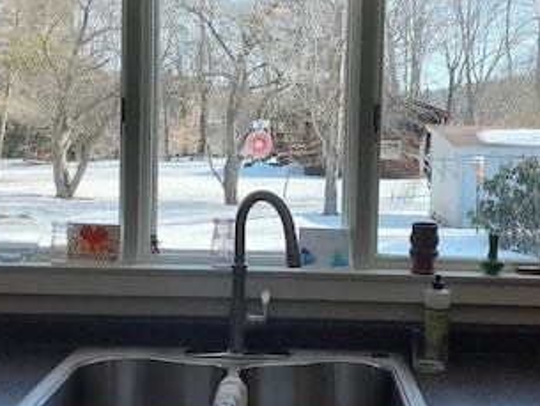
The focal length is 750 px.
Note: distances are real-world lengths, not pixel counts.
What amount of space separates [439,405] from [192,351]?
67cm

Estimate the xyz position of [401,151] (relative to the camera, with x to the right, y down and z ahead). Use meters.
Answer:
(0.37, -0.14, 2.07)

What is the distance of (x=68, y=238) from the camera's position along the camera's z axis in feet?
6.81

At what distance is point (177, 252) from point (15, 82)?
2.16 feet

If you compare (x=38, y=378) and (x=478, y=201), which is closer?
(x=38, y=378)

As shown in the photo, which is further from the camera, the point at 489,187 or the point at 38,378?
the point at 489,187

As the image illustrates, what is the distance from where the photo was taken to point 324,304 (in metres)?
2.02

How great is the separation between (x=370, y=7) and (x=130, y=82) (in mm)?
685

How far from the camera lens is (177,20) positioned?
81.0 inches

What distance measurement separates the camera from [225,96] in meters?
2.08

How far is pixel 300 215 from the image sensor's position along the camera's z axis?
6.89 ft

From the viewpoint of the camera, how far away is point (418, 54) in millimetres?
2048

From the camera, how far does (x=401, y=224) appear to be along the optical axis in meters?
2.10

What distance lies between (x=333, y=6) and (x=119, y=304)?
1001 mm

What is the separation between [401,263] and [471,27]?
0.69m

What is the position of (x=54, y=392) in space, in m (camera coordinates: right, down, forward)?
(-0.47, 0.41, 1.67)

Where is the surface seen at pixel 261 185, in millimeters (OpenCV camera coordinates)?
(-24, -51, 2119)

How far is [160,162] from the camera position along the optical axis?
210 cm

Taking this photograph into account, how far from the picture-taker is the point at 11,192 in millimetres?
2135

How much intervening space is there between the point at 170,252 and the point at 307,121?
53cm
